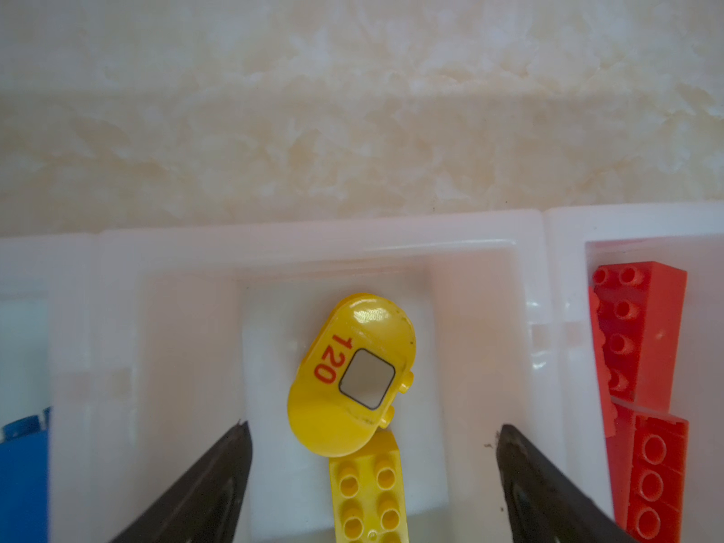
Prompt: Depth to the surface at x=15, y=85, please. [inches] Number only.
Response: 6.1

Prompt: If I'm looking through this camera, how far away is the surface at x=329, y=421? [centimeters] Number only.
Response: 12.3

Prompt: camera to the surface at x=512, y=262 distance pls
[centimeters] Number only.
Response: 8.9

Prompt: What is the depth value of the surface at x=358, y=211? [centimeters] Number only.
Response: 16.3

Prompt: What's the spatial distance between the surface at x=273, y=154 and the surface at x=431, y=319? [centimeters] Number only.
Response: 11.6

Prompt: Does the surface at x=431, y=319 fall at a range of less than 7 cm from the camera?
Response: Nope

